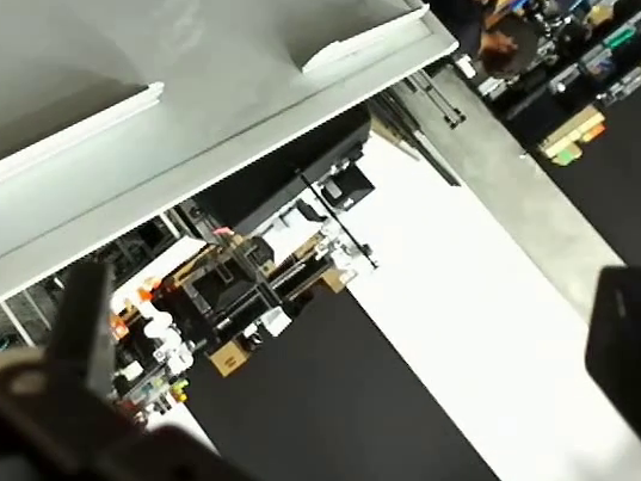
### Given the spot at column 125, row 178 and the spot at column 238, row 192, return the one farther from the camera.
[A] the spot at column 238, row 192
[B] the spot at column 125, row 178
[A]

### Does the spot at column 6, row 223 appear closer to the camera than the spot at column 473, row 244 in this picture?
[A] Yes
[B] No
[A]

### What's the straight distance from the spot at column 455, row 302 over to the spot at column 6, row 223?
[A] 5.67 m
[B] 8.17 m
[A]

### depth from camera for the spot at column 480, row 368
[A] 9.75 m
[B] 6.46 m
[B]

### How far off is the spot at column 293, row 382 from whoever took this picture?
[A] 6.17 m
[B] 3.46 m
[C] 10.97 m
[A]

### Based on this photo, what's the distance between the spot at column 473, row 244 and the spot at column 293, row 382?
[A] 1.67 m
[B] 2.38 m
[A]

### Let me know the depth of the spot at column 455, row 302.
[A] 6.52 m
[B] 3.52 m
[A]

